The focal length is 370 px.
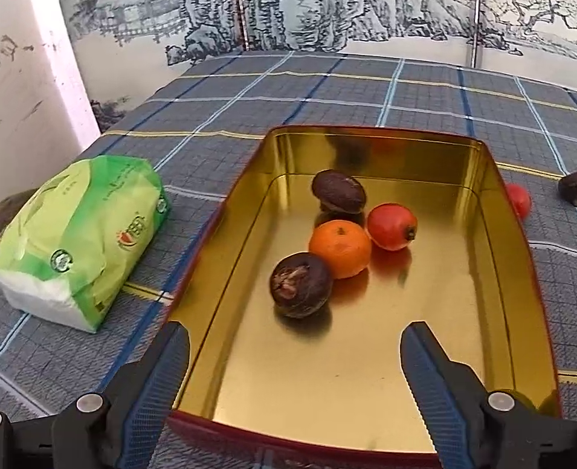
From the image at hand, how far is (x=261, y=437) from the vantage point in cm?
11.9

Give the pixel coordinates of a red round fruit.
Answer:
(518,201)

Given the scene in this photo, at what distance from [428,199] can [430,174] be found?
24mm

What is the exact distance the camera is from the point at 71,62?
809 millimetres

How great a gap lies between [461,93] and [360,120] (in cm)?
18.0

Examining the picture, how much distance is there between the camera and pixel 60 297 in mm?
194

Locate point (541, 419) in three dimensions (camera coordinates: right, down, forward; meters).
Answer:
(0.057, 0.042, 0.062)

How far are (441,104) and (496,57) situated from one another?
37.3cm

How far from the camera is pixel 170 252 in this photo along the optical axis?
266mm

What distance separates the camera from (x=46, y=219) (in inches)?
8.29

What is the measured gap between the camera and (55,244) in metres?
0.208

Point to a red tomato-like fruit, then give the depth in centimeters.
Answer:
[391, 226], 22.7 centimeters

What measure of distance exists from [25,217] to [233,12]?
0.658 meters

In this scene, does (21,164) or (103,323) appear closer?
(103,323)

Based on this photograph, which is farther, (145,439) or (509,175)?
(509,175)

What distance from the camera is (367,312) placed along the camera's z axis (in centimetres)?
21.1

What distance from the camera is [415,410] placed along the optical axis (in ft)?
0.535

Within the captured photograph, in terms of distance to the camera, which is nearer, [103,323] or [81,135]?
[103,323]

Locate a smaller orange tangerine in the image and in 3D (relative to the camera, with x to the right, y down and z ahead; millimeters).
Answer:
(339, 248), at (30, 8, 215)

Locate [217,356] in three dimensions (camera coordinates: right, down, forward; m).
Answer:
(-0.040, 0.068, 0.197)
